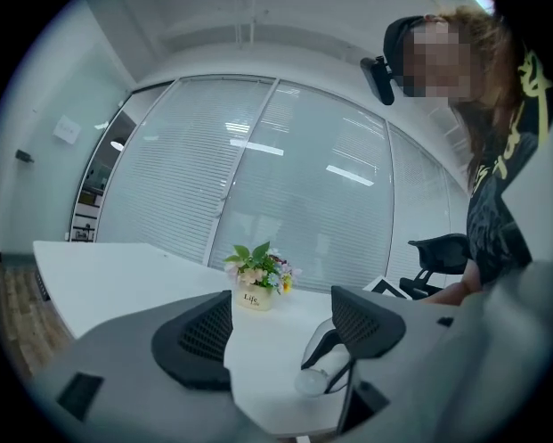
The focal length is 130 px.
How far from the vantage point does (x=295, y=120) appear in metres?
0.804

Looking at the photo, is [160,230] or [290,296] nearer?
[290,296]

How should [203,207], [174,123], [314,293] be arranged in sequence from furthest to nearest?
[174,123]
[203,207]
[314,293]

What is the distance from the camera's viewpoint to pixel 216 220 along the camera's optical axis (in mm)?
664

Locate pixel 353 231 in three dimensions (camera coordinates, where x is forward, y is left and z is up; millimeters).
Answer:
(722, -456, -58)

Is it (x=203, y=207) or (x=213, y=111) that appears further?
(x=213, y=111)

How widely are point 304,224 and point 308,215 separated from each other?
0.183 feet

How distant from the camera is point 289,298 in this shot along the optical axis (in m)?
0.506

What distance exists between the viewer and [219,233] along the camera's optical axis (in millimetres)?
667

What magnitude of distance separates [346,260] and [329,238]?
0.169 meters

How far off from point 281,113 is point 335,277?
113.0 cm

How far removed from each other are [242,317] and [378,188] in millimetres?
1035

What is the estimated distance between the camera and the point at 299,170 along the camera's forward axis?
748mm

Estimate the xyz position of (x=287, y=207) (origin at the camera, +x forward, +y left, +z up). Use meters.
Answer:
(0.714, -0.057, 0.077)

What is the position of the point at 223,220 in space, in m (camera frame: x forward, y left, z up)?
(0.678, 0.276, 0.005)

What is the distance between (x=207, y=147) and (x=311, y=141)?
0.665 metres

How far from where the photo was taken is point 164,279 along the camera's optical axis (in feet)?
1.126

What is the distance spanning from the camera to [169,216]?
2.158 feet

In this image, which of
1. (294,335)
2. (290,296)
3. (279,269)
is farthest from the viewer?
(290,296)

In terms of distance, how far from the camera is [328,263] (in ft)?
2.257

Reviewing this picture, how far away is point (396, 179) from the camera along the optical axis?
799 mm

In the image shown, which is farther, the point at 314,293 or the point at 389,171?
the point at 389,171

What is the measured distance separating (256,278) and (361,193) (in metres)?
0.790
